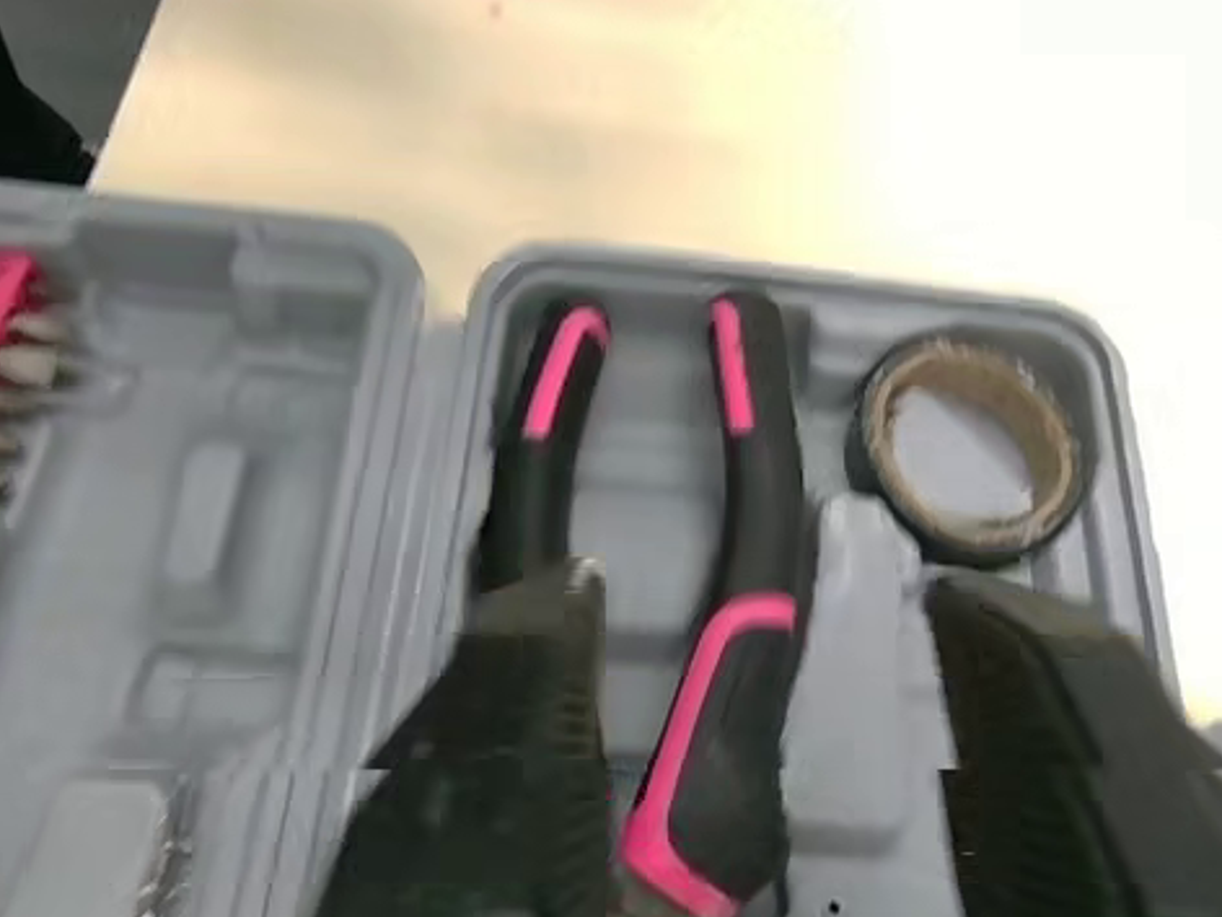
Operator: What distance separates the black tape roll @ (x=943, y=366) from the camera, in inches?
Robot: About 7.4 inches.
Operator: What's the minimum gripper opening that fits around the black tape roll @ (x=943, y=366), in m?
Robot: I'd estimate 0.043 metres.
